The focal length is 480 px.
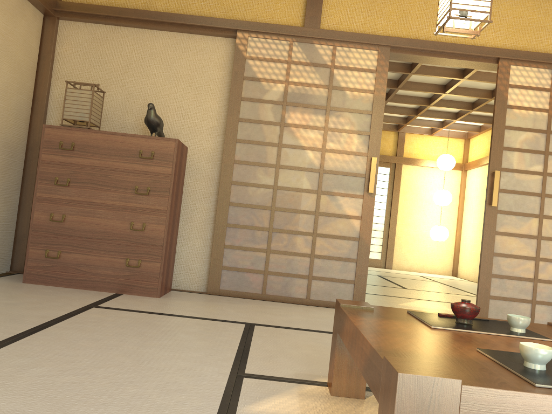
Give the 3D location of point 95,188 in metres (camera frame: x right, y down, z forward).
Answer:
(-1.34, -0.13, 3.56)

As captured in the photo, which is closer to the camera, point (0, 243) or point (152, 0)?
point (0, 243)

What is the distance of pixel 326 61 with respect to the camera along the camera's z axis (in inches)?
161

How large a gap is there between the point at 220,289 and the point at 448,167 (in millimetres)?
6820

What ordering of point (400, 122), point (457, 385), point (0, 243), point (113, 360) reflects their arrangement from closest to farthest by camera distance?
point (457, 385) → point (113, 360) → point (0, 243) → point (400, 122)

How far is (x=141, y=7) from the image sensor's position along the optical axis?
4.22 metres

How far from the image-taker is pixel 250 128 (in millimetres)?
4068

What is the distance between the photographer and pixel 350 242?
13.2 feet

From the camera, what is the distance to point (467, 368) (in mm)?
1096

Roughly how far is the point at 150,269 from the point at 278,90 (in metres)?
1.82

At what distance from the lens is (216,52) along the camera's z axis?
4197mm

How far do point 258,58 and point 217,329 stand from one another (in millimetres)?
2399

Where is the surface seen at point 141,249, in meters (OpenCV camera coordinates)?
(-1.00, 0.32, 3.54)

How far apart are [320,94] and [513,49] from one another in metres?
1.77

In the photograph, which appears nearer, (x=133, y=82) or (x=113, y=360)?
(x=113, y=360)

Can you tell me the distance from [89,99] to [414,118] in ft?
21.8

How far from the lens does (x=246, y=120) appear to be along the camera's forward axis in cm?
407

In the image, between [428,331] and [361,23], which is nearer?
[428,331]

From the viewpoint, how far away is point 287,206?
4042 mm

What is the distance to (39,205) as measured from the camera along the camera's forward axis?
355cm

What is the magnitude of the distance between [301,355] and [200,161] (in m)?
2.26

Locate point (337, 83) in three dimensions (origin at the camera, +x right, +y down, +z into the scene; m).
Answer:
(0.53, -1.06, 4.09)

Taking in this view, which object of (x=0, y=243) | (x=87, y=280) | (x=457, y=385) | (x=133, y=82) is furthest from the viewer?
(x=133, y=82)
